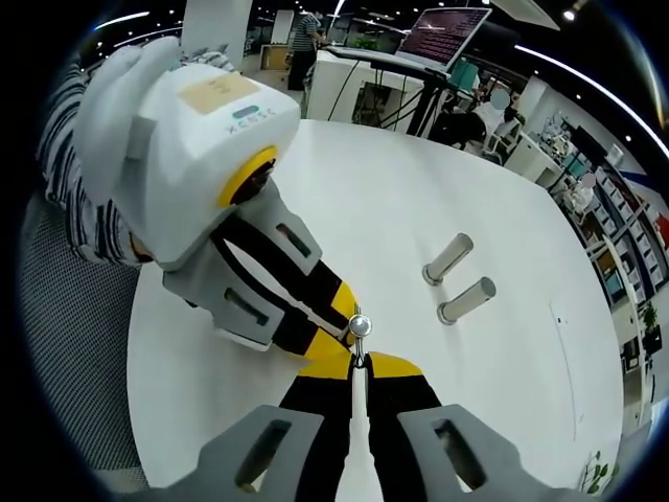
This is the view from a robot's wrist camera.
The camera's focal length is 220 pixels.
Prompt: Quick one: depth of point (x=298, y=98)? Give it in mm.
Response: 2430mm

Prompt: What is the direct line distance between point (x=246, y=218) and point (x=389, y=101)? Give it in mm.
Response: 2442mm

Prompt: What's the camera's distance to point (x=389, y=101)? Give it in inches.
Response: 74.5in

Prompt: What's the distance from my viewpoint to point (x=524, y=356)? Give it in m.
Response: 0.194m

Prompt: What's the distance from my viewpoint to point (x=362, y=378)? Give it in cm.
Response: 15.9cm

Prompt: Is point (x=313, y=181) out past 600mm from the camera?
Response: No

